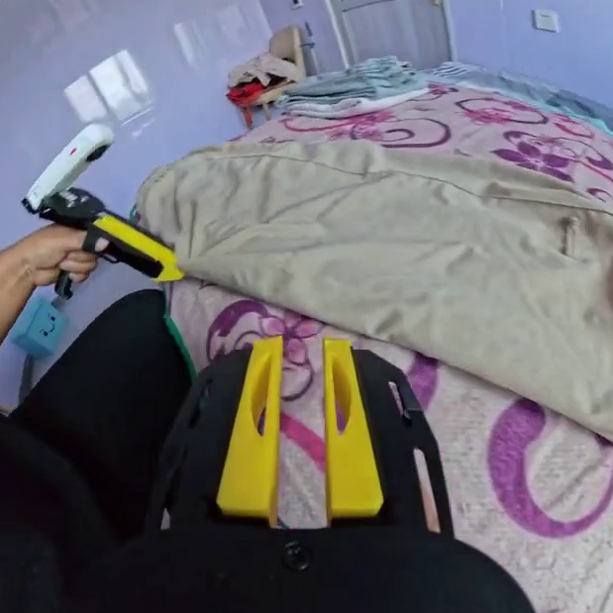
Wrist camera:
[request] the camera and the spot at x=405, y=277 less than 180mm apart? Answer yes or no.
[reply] No.
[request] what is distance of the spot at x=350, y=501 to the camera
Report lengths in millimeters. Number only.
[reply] 55
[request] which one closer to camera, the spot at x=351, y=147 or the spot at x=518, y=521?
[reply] spot at x=518, y=521
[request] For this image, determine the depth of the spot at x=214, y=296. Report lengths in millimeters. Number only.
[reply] 343
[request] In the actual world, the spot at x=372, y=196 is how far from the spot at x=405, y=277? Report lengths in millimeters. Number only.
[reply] 146
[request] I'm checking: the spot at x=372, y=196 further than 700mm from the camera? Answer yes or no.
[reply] No.
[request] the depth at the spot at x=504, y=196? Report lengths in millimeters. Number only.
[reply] 272
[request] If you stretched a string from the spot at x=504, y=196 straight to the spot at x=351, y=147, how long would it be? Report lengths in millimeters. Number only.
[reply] 244
